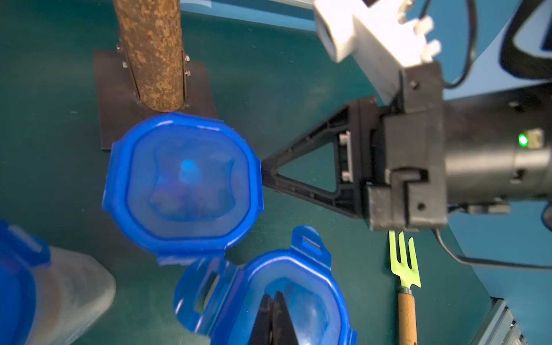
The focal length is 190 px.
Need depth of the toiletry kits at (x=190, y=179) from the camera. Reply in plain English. Its depth is about 11.1 cm.
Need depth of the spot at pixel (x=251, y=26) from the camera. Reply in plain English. Its depth is about 38.4 cm.
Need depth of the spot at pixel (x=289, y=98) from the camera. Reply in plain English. Its depth is about 36.5 cm.
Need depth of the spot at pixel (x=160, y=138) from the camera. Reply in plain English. Its depth is about 11.0 cm.
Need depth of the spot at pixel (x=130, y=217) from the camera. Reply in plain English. Its depth is about 9.4 cm.
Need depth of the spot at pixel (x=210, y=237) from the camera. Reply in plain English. Its depth is about 10.7 cm.
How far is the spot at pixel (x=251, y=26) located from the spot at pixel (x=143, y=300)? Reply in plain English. Roughly 45.8 cm in a straight line.
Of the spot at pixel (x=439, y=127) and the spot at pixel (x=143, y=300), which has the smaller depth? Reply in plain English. The spot at pixel (x=439, y=127) is in front.
